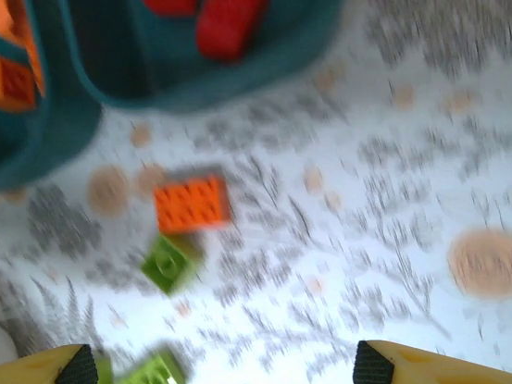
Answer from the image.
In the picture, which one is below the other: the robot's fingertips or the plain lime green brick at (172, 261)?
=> In the picture, the robot's fingertips are below the plain lime green brick at (172, 261).
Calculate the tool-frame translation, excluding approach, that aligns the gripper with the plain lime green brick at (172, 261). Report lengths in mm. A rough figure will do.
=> You'd move 33 millimeters to the left and 56 millimeters down.
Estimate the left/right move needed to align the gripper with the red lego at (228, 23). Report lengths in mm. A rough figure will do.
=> Looks like 5 millimeters to the right.
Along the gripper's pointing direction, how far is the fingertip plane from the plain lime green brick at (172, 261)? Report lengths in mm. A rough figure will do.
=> Looks like 141 millimeters.
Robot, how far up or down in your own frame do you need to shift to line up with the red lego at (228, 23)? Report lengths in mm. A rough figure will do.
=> You need 89 millimeters up.
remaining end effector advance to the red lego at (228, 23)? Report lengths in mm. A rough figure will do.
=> Estimated 188 millimeters.
